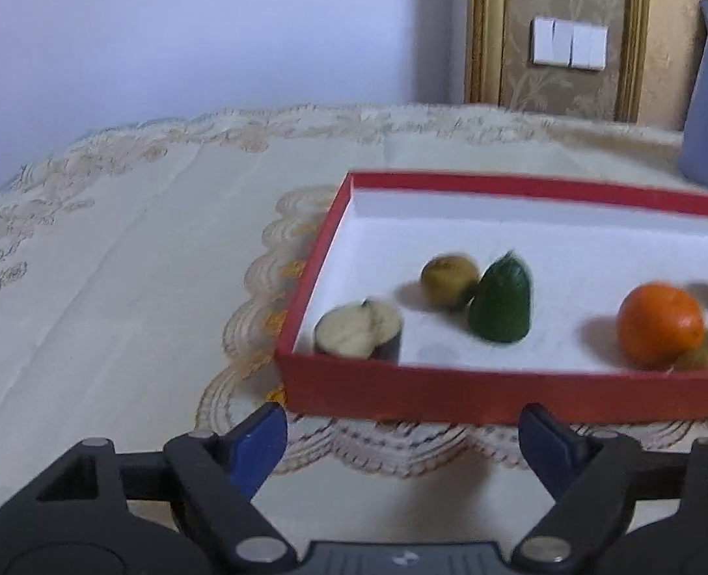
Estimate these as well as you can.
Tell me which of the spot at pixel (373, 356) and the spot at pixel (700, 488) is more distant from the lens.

When the spot at pixel (373, 356) and the spot at pixel (700, 488) are compared by camera distance, the farther is the spot at pixel (373, 356).

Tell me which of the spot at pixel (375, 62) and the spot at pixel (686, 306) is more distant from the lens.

When the spot at pixel (375, 62) and the spot at pixel (686, 306) are compared by camera distance, the farther is the spot at pixel (375, 62).

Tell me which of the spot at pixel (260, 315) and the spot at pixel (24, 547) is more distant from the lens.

When the spot at pixel (260, 315) and the spot at pixel (24, 547) are compared by camera distance, the farther is the spot at pixel (260, 315).

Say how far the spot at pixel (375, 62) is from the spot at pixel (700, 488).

The spot at pixel (700, 488) lies at a distance from the spot at pixel (375, 62) of about 93 centimeters.

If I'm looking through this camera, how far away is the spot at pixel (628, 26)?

The spot at pixel (628, 26) has a depth from the camera of 77 centimeters.

